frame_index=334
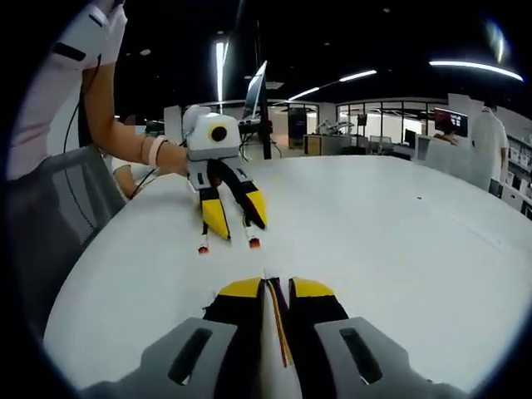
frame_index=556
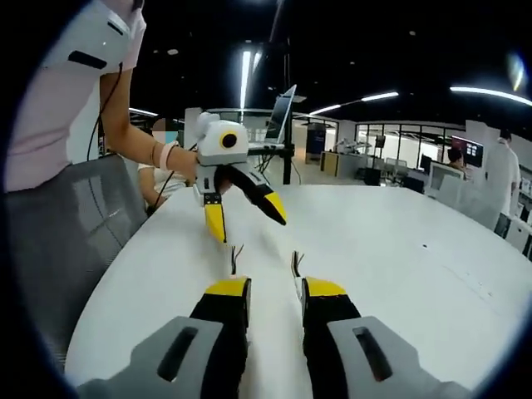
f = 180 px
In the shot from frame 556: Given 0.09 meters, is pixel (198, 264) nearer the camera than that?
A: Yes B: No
B

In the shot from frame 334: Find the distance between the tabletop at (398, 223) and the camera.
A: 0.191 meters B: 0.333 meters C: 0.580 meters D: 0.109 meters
A

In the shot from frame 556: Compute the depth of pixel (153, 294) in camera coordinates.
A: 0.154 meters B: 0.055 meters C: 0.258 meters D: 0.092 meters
A

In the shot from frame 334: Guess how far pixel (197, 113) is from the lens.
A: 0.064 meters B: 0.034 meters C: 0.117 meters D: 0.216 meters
D

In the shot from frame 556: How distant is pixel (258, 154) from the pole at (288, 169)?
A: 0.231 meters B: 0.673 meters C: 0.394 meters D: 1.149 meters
A

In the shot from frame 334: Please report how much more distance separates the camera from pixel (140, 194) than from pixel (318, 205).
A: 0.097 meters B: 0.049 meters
A

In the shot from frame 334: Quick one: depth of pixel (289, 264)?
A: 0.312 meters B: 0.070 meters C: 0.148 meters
C

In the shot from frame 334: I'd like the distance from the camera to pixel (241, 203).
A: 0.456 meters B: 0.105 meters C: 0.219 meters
C

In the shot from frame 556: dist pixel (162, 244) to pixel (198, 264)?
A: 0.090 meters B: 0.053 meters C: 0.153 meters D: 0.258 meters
A

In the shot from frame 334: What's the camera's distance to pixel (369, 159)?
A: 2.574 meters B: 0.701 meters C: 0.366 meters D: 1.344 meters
B

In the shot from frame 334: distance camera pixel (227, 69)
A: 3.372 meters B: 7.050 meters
A

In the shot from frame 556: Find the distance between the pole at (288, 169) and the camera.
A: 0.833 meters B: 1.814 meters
A

